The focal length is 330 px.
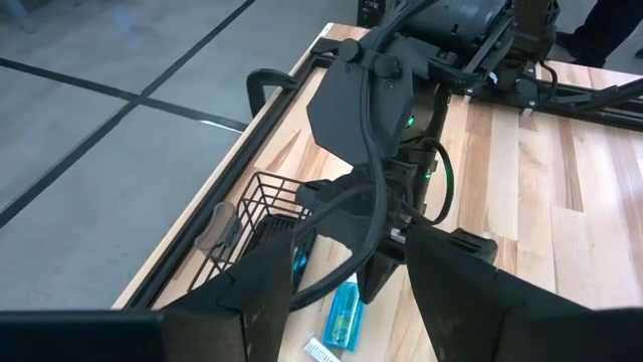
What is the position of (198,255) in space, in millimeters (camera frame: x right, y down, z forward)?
(-162, 93, 421)

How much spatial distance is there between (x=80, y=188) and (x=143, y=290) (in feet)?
5.073

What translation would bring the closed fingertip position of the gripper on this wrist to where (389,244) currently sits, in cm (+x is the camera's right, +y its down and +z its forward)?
(4.3, 3.0, 15.5)

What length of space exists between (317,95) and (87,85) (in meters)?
2.476

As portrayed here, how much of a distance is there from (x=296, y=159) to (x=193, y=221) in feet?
0.594

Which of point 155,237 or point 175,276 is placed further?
point 155,237

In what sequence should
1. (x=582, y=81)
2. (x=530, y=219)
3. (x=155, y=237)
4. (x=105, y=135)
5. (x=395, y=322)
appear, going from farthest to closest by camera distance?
(x=105, y=135)
(x=155, y=237)
(x=582, y=81)
(x=530, y=219)
(x=395, y=322)

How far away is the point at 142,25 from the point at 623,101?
2984 millimetres

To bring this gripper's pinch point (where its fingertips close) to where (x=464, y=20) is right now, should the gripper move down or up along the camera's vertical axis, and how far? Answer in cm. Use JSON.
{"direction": "up", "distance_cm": 12.5}

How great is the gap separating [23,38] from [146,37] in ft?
3.092

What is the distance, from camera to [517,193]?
0.470 m

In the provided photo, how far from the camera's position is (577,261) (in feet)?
1.327

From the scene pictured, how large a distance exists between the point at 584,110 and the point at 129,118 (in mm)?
2069

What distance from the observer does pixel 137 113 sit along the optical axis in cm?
190.1

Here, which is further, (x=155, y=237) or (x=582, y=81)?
(x=155, y=237)

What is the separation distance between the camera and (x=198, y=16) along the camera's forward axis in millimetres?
2598

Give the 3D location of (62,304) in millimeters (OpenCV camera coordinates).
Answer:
(-1005, 462, 1241)

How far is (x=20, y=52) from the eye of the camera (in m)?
2.337

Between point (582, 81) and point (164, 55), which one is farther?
point (164, 55)

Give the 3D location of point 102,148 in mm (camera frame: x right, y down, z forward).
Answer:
(-1184, -192, 1733)

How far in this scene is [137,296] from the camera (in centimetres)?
37.7

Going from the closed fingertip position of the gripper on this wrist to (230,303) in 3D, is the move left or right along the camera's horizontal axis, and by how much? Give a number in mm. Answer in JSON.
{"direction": "left", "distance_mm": 27}

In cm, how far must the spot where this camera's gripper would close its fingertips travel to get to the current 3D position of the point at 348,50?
12.1

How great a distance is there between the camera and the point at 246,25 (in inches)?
98.03

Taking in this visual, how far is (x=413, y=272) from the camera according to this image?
9.9 centimetres

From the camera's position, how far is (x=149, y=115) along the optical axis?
1885 mm

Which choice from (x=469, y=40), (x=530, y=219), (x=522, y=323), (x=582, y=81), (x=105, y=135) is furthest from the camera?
(x=105, y=135)
